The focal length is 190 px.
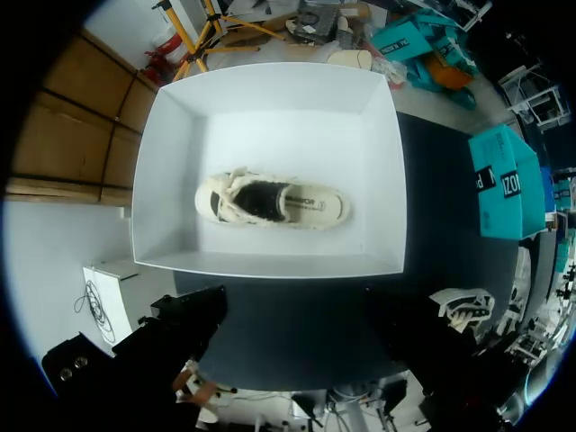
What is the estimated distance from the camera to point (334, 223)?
1.018 feet

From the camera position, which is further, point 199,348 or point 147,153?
point 147,153

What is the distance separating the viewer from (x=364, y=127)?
32.8 cm

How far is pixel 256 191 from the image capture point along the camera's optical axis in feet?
0.909

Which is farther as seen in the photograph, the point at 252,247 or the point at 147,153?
the point at 252,247

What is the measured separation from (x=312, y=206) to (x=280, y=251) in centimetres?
10.2

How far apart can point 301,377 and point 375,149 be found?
51.9 cm

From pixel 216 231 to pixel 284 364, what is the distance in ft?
1.096

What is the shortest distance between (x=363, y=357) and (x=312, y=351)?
0.130 m

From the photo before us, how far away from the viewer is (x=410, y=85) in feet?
3.409

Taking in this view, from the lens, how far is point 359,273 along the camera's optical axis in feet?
0.730

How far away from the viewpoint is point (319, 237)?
34.5cm

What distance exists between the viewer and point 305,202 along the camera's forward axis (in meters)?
0.318

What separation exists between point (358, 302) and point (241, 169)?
0.332 m

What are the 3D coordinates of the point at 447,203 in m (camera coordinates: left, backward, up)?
(-0.369, -0.344, 0.043)

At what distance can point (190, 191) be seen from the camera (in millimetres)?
345

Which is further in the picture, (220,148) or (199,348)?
(220,148)

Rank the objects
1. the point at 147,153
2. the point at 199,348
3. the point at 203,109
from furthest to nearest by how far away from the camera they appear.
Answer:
the point at 203,109
the point at 147,153
the point at 199,348

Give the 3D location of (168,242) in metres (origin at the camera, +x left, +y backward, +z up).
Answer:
(0.235, -0.301, -0.039)

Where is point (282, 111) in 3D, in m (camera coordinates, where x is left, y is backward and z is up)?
(0.024, -0.344, 0.228)

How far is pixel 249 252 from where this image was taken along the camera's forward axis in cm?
34.6

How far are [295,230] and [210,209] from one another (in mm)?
155

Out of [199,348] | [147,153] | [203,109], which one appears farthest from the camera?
[203,109]
